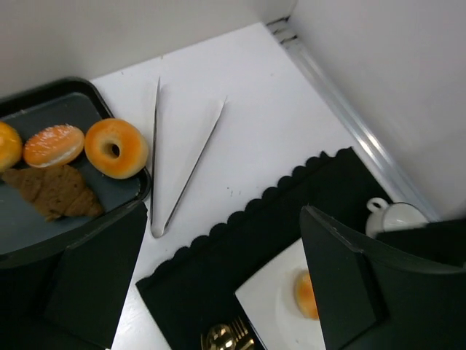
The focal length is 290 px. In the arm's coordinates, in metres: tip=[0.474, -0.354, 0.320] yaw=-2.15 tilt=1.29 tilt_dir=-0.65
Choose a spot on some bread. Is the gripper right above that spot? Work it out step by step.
Bread: pixel (10, 140)
Where the gripper would land: (177, 265)
Offset right in the picture ≈ -0.245 m
Offset up in the picture ≈ 0.153 m
Picture right, in the arm's axes = (cos(yaw), sin(yaw)) = (cos(-2.15), sin(-2.15)) = (-0.547, -0.837)
Picture up, in the arm's axes = (-sin(yaw), cos(yaw)) = (0.837, -0.547)
Move = offset right · picture right + offset up · picture up = -0.245 · (-0.547, -0.837) + 0.153 · (0.837, -0.547) = (0.262, 0.121) m
Goal = tip + move = (0.474, -0.354) + (0.262, 0.121) = (0.736, -0.233) m
Distance to move = √(0.262² + 0.121²) = 0.289 m
Lined up (within 0.02 m)? 0.289 ≥ 0.02, so no
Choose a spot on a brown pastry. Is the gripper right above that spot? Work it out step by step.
Brown pastry: pixel (57, 191)
Where the gripper would land: (177, 265)
Offset right in the picture ≈ -0.165 m
Offset up in the picture ≈ 0.080 m
Picture right, in the arm's axes = (cos(yaw), sin(yaw)) = (cos(-2.15), sin(-2.15)) = (-0.547, -0.837)
Picture up, in the arm's axes = (-sin(yaw), cos(yaw)) = (0.837, -0.547)
Move = offset right · picture right + offset up · picture up = -0.165 · (-0.547, -0.837) + 0.080 · (0.837, -0.547) = (0.157, 0.094) m
Goal = tip + move = (0.474, -0.354) + (0.157, 0.094) = (0.631, -0.260) m
Distance to move = √(0.157² + 0.094²) = 0.183 m
Lined up (within 0.02 m)? 0.183 ≥ 0.02, so no
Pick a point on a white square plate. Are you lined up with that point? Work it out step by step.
White square plate: pixel (266, 295)
Where the gripper would land: (177, 265)
Offset right in the picture ≈ 0.133 m
Offset up in the picture ≈ -0.040 m
Picture right, in the arm's axes = (cos(yaw), sin(yaw)) = (cos(-2.15), sin(-2.15)) = (-0.547, -0.837)
Picture up, in the arm's axes = (-sin(yaw), cos(yaw)) = (0.837, -0.547)
Move = offset right · picture right + offset up · picture up = 0.133 · (-0.547, -0.837) + (-0.040) · (0.837, -0.547) = (-0.106, -0.089) m
Goal = tip + move = (0.474, -0.354) + (-0.106, -0.089) = (0.368, -0.443) m
Distance to move = √((-0.106)² + (-0.089)²) = 0.138 m
Lined up (within 0.02 m)? 0.138 ≥ 0.02, so no
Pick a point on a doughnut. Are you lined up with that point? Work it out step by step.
Doughnut: pixel (115, 146)
Where the gripper would land: (177, 265)
Offset right in the picture ≈ -0.108 m
Offset up in the picture ≈ 0.163 m
Picture right, in the arm's axes = (cos(yaw), sin(yaw)) = (cos(-2.15), sin(-2.15)) = (-0.547, -0.837)
Picture up, in the arm's axes = (-sin(yaw), cos(yaw)) = (0.837, -0.547)
Move = offset right · picture right + offset up · picture up = -0.108 · (-0.547, -0.837) + 0.163 · (0.837, -0.547) = (0.196, 0.001) m
Goal = tip + move = (0.474, -0.354) + (0.196, 0.001) = (0.670, -0.353) m
Distance to move = √(0.196² + 0.001²) = 0.196 m
Lined up (within 0.02 m)? 0.196 ≥ 0.02, so no
